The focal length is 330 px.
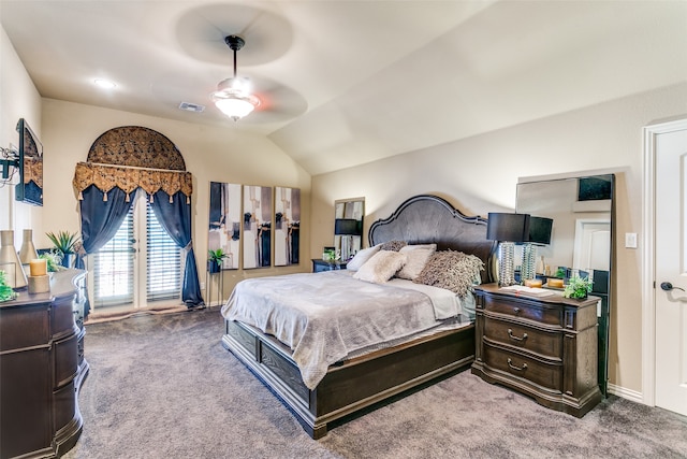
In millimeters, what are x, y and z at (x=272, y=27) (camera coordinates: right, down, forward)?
(-602, -1701, 2795)

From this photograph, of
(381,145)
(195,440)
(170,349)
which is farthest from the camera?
(381,145)

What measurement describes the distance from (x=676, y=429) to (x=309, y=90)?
4510mm

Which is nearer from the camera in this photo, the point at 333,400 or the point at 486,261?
the point at 333,400

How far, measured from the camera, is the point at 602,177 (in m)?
2.83

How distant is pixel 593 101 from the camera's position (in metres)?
2.91

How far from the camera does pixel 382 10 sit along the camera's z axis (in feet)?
8.30

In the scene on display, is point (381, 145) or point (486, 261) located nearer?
point (486, 261)

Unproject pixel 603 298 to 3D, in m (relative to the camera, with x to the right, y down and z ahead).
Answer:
(2.18, 0.58, 2.78)

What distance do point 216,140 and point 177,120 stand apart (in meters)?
0.65

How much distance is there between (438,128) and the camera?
4.11 m

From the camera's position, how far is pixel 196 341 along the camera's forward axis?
4.00 m

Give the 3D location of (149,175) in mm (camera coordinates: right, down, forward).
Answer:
(-2989, -828, 5113)

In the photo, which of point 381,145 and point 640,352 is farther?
point 381,145

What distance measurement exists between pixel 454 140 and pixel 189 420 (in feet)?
13.0

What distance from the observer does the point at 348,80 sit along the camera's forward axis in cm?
377

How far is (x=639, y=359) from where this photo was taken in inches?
105

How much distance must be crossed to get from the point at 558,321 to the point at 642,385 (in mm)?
901

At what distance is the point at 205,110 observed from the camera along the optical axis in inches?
192

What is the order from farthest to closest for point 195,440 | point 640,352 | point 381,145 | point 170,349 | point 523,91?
point 381,145
point 170,349
point 523,91
point 640,352
point 195,440

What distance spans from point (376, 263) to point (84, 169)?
4330mm

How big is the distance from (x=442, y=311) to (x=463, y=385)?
66cm

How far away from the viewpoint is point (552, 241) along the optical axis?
3.13 metres
